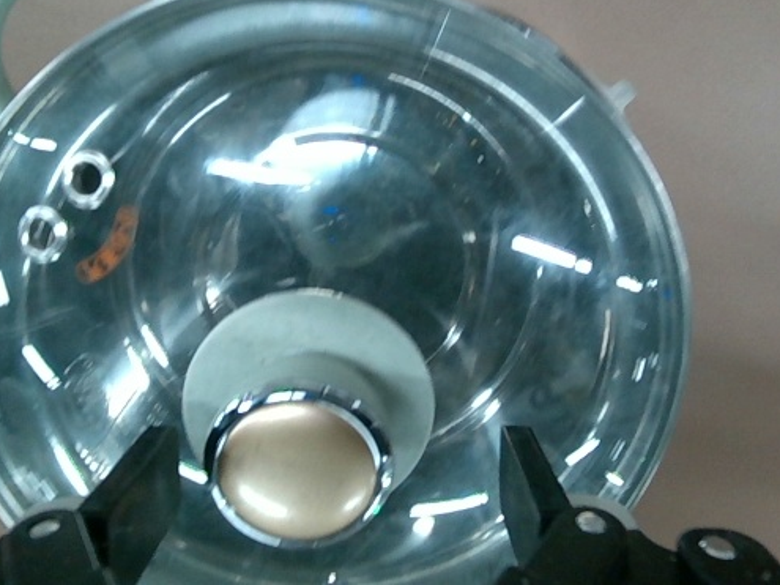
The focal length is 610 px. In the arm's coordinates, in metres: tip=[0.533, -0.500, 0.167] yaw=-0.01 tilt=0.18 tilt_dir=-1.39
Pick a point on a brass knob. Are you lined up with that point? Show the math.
Brass knob: pixel (298, 464)
Spot straight below the gripper: (340, 444)
Error right in the picture: about -0.009 m
Error up in the picture: about 0.010 m (measured in the arm's xy plane; from this camera angle, the point appears below the landing spot)
Picture right, in the arm's axes = (cos(yaw), sin(yaw)) = (cos(-0.01), sin(-0.01)) = (1.000, -0.010)
Picture up, in the arm's axes = (-sin(yaw), cos(yaw)) = (0.010, 1.000)
Move = error right * picture right + error up * picture up = -0.009 * (1.000, -0.010) + 0.010 * (0.010, 1.000) = (-0.009, 0.010) m
Target = tip + move = (0.533, -0.500) + (-0.009, 0.010) = (0.524, -0.490) m
Length of the move = sqrt((-0.009)^2 + 0.010^2) = 0.013 m
Lined up (within 0.02 m)? 0.013 < 0.02, so yes
